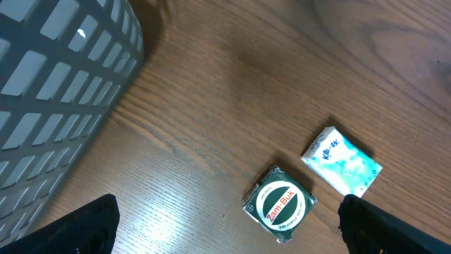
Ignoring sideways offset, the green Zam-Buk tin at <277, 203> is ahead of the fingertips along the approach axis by 125 millimetres.
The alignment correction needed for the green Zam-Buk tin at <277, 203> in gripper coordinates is 58 millimetres to the right and 120 millimetres down.
